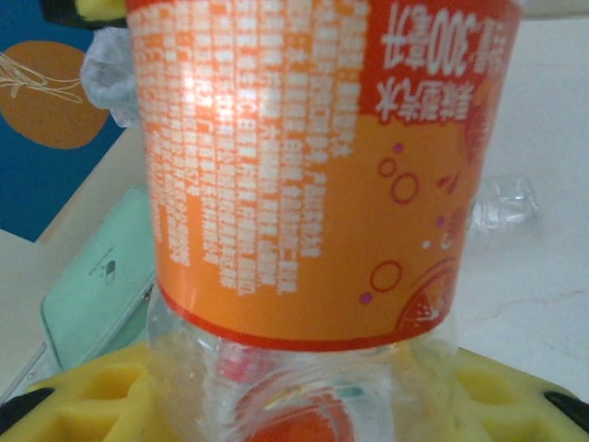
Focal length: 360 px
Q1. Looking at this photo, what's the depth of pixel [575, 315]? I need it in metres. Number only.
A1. 0.280

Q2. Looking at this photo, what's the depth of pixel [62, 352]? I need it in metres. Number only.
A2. 0.474

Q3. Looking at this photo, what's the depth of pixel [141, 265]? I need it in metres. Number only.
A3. 0.479

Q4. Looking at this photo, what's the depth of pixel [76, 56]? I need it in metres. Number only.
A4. 0.556

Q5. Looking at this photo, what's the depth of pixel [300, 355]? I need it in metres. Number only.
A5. 0.060

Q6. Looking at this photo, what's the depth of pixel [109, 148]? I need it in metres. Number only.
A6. 0.629

